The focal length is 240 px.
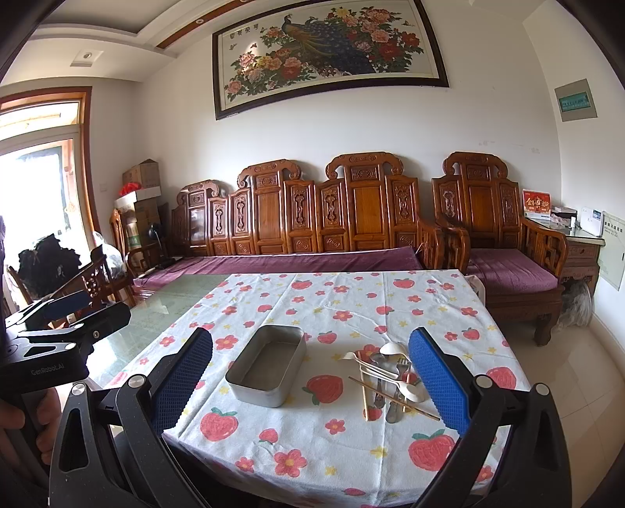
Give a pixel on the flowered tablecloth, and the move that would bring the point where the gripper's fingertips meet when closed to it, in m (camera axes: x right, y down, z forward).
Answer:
[352,304], offset (0.127, 0.091, 0.603)

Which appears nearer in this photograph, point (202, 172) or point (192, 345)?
point (192, 345)

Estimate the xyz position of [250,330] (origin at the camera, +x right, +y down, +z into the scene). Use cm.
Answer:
(-17.8, 19.3, 66.9)

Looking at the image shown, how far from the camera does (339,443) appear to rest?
1.029 ft

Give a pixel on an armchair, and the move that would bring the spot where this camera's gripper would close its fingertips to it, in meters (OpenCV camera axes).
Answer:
(504, 258), offset (1.122, -0.064, 0.941)

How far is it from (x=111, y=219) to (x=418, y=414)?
257.5cm

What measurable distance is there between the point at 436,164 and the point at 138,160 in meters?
2.878

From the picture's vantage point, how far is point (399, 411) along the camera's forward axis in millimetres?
353

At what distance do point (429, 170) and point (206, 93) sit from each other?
1921 mm

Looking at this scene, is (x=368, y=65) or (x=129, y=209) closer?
(x=368, y=65)

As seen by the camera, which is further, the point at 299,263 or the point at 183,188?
the point at 183,188

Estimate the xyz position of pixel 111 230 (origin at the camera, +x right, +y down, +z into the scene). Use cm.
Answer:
(-194.5, -32.1, 173.0)

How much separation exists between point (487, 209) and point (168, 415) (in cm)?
177.2

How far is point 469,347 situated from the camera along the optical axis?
0.458 metres

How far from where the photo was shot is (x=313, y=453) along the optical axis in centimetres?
30.0

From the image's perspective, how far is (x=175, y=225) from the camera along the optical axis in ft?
6.496

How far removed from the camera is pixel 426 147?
1347 millimetres

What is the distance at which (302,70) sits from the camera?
1.335 m

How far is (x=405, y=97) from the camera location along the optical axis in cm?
125.4

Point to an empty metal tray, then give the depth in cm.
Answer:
(268, 365), 51.8 cm
